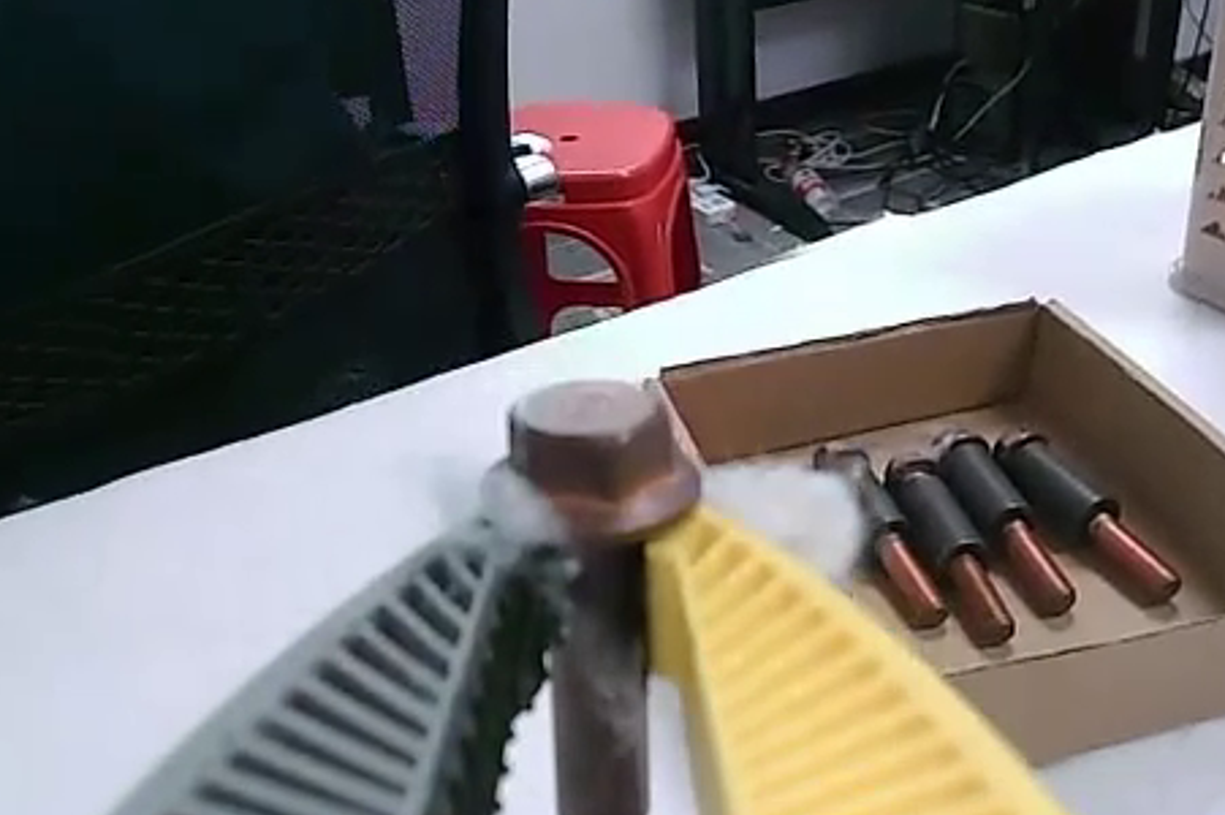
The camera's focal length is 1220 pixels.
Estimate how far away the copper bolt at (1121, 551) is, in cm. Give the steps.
True span ~ 3.2 cm
Edges: (1091, 521), (1170, 600)
Span in pixels = sqrt((1170 - 1091)**2 + (600 - 521)**2) = 112 px
Depth = focal length * true span / span in pixels = 1220 * 3.2 / 112 = 34.9 cm
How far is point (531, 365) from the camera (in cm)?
51.8
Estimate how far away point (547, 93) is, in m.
2.479
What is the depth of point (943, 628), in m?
0.360
